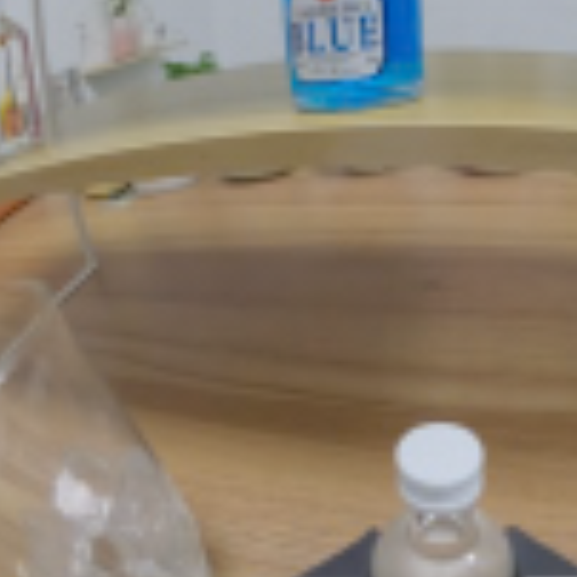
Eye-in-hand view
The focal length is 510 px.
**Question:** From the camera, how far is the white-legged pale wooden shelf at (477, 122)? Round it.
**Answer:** 4 inches

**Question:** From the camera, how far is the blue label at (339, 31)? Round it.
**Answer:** 5 inches

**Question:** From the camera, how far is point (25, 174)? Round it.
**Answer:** 6 inches

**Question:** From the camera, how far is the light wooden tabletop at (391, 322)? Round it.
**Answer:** 12 inches

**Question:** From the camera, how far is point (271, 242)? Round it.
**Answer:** 17 inches

